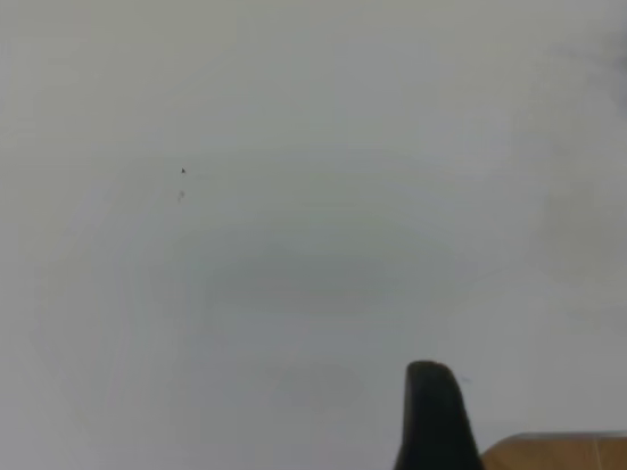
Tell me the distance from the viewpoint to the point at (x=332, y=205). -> 54.4 cm
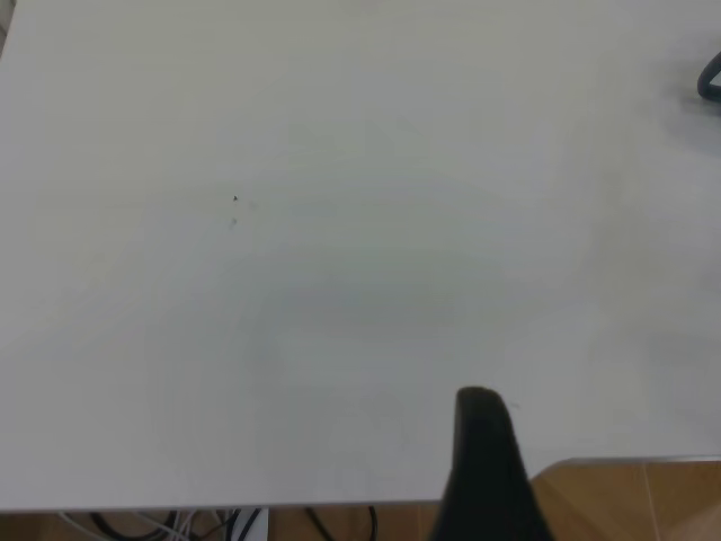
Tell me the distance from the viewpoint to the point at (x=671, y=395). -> 48.8 cm
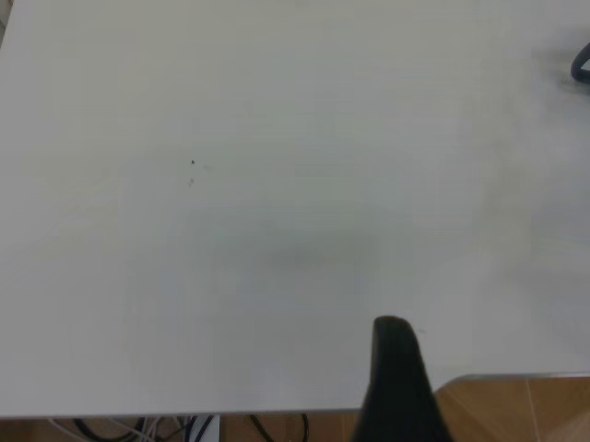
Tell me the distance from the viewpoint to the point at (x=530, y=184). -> 54.2 cm
